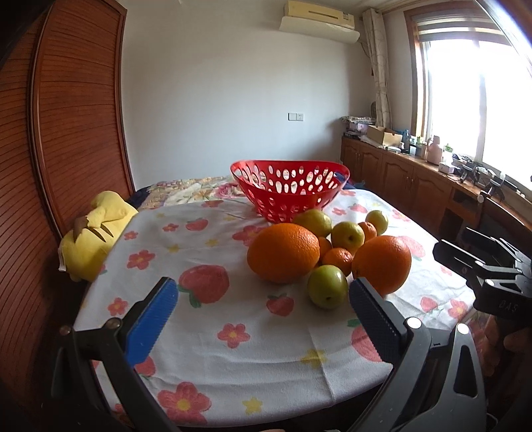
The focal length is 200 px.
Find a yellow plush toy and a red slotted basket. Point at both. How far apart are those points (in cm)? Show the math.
Yellow plush toy: at (102, 222), depth ≈ 52.3 cm
Red slotted basket: at (261, 179), depth ≈ 49.0 cm
Gap across the image ≈ 54.1 cm
Depth gap = 52.3 − 49.0 = 3.3 cm
Total distance = √(gap across the image² + depth gap²) = √(54.1² + 3.3²) = 54.2 cm
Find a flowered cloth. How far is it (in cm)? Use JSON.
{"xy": [244, 350], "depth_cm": 18.3}
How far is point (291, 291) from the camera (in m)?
0.256
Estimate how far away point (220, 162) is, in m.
2.115
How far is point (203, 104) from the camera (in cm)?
176.4
